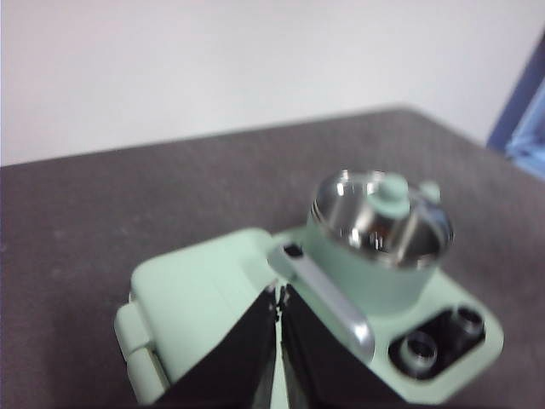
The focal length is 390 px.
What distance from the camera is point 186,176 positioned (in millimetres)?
682

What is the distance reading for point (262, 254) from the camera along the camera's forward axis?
432 mm

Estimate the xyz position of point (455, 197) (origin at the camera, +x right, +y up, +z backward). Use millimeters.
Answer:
(344, 15, -759)

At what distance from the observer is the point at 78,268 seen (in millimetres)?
490

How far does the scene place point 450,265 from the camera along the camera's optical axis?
60.2cm

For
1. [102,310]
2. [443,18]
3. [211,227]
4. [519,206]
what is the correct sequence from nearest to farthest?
[102,310]
[211,227]
[519,206]
[443,18]

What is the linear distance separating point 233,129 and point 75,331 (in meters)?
0.542

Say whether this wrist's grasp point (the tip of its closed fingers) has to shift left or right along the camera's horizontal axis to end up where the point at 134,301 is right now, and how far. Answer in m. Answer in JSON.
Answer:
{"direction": "left", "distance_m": 0.139}

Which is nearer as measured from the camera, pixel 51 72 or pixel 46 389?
pixel 46 389

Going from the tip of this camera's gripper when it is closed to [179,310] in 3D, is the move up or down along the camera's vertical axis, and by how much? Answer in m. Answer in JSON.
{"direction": "down", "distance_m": 0.069}

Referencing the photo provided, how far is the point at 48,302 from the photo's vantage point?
447mm

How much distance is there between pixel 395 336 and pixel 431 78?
0.989 meters

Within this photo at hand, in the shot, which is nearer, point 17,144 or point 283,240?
point 283,240

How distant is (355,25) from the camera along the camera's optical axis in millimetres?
884

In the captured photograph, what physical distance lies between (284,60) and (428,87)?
588 mm

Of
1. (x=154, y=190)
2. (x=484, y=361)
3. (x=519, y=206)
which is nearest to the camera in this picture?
(x=484, y=361)

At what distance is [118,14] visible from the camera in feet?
1.961

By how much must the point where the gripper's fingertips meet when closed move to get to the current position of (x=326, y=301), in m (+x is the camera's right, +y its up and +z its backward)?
(0.042, -0.057, -0.223)

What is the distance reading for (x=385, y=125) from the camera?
0.987m

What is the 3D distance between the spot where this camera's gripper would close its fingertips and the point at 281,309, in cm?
1.3

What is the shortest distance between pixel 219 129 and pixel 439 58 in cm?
73.1

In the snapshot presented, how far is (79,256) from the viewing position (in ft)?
1.656

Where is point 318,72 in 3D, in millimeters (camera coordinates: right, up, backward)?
(93, 310, -910)

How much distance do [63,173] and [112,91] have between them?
0.160 metres

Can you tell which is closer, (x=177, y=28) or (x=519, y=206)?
(x=177, y=28)

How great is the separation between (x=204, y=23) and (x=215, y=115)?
0.183 metres

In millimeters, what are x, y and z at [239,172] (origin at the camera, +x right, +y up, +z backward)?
(-73, 60, -718)
